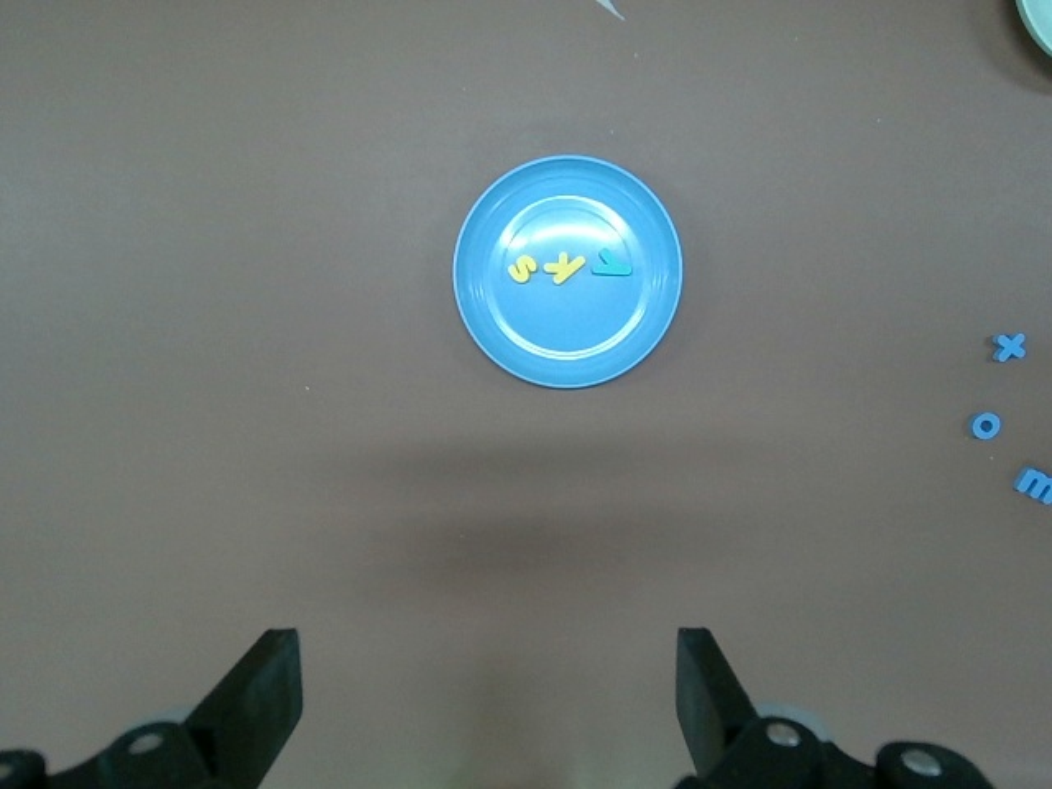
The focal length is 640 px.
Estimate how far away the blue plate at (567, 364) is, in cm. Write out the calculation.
True size: about 19.9 cm
Edge pixels: (567, 155), (567, 388)
Size in the image = 388 - 155 = 233 px
Depth = focal length * true size / size in the image = 640 * 19.9 / 233 = 54.7 cm
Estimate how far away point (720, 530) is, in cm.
61.1
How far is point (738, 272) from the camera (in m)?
0.570
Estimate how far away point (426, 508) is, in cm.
61.3
